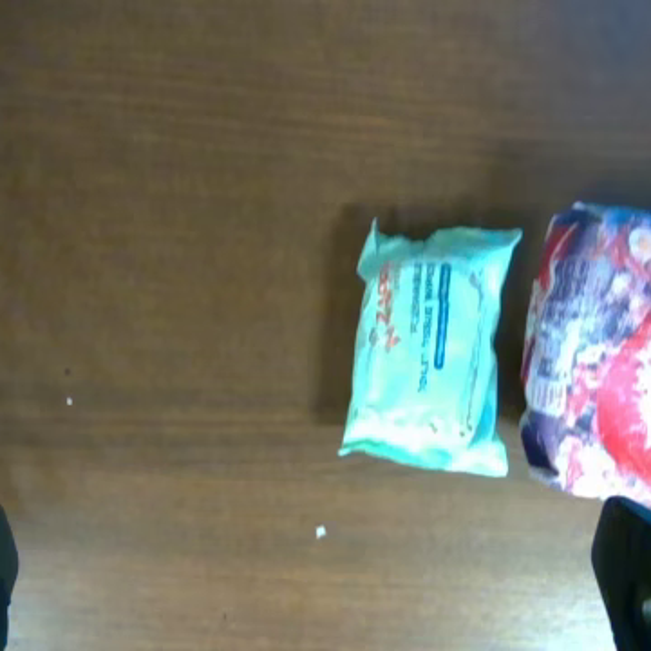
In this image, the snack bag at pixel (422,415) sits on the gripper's right.
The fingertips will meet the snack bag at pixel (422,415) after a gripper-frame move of 5.4 cm right, 8.9 cm down and 16.3 cm forward.
